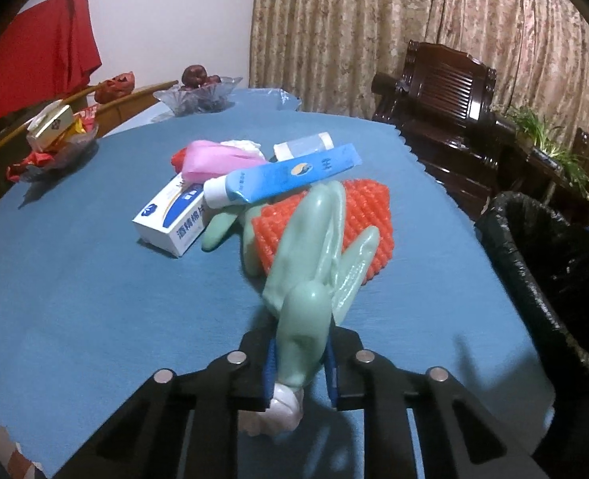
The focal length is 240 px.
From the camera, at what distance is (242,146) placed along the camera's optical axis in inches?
10.00

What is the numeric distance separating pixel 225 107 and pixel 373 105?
66.46 inches

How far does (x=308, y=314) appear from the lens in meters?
0.08

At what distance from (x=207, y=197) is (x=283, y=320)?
151mm

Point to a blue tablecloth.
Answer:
(81, 287)

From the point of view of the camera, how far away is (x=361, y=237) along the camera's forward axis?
16.1cm

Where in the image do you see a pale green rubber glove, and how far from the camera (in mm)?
[315,264], 114 mm

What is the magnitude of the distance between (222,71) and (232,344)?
95.81 inches

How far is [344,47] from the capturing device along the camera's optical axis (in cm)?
159.4

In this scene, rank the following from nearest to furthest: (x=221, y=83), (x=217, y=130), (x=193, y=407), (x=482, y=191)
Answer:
(x=193, y=407) → (x=217, y=130) → (x=221, y=83) → (x=482, y=191)

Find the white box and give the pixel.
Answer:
[173,220]

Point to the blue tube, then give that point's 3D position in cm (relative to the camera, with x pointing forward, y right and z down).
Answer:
(288, 176), at (19.9, -0.5, -5.2)

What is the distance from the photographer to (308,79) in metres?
1.93

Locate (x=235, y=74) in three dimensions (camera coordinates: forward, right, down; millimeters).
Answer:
(1971, -595, -1650)

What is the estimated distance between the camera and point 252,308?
6.77 inches

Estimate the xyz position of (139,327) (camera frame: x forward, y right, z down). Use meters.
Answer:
(0.151, -0.120, 0.066)

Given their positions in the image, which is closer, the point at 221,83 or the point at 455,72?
the point at 221,83

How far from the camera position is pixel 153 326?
0.502 feet

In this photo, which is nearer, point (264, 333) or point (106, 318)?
point (264, 333)

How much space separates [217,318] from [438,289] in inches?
7.38

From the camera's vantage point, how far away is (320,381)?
13.3 cm
